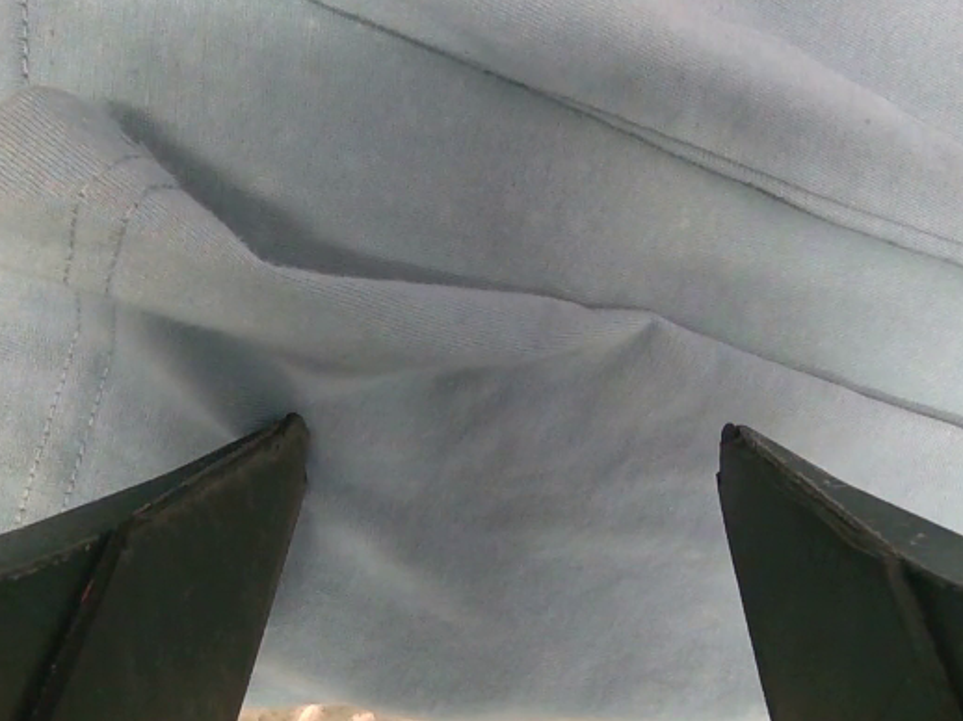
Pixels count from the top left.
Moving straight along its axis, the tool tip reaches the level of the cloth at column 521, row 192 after 39 mm.
